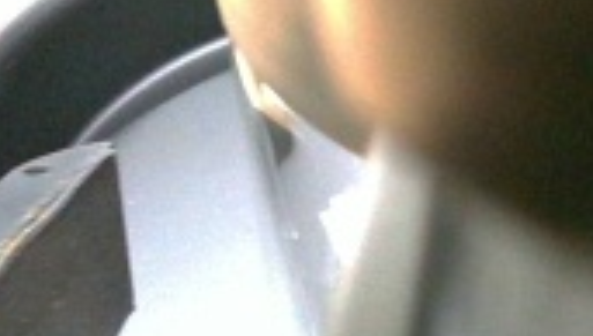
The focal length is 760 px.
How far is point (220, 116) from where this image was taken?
228 mm

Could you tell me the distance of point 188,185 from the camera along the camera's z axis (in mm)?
211

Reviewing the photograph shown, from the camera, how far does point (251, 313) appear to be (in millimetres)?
184

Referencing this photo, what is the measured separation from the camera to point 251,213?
0.669ft

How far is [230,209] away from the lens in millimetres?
206

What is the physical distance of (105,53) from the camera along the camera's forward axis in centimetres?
22.1

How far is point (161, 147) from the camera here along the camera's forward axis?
0.220 m

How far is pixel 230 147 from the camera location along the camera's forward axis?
0.220 m

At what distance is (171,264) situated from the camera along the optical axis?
194 millimetres
